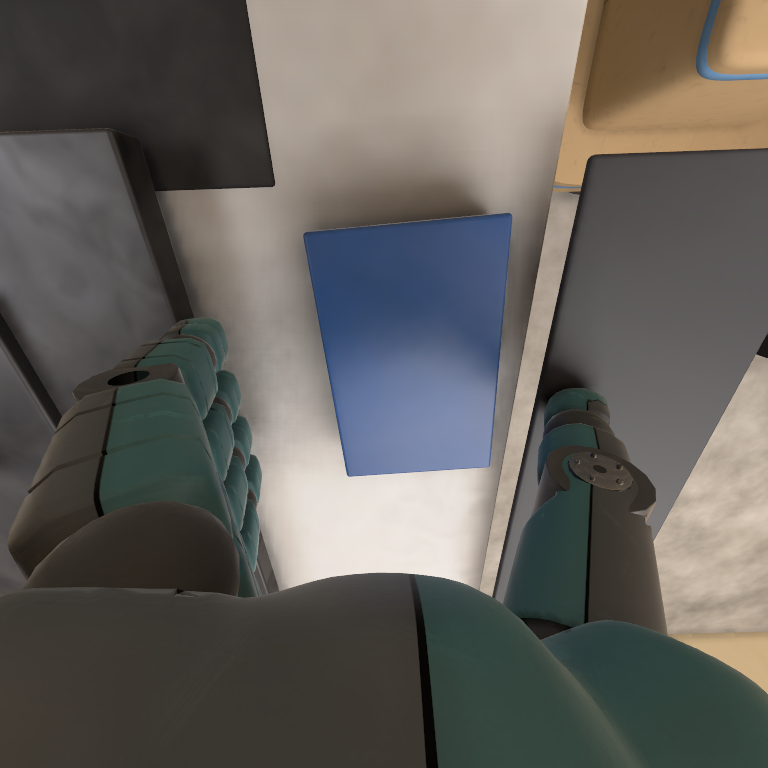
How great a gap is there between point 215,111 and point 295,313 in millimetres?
93

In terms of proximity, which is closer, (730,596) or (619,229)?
(619,229)

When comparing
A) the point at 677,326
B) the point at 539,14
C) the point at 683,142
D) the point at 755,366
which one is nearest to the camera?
the point at 539,14

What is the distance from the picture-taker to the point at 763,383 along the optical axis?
105.7cm

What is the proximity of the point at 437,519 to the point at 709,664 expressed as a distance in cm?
23.3

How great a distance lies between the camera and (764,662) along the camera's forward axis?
1.67 metres

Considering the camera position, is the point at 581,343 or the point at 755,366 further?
the point at 755,366

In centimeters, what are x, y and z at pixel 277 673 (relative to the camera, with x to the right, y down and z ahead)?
(-0.8, 2.2, 2.4)

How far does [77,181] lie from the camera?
131 mm

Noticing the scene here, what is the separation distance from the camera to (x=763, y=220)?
0.14 meters

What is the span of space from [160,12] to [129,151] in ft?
0.17

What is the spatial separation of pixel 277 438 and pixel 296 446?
14mm

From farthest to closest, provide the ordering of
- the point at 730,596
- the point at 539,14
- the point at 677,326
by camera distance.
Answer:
1. the point at 730,596
2. the point at 677,326
3. the point at 539,14

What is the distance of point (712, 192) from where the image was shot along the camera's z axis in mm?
131

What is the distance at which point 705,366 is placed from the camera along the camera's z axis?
16.7 cm

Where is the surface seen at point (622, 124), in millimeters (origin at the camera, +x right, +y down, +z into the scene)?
(419, -456, 551)

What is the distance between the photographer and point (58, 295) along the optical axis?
15.2cm

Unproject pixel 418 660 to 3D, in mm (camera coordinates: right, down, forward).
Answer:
(3, 21, 24)

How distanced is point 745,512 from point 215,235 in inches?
83.12

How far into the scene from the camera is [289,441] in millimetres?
221

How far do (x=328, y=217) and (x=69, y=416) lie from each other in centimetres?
13.3

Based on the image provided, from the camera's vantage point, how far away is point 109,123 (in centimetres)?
13.9

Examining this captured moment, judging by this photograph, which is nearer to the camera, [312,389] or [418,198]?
[418,198]
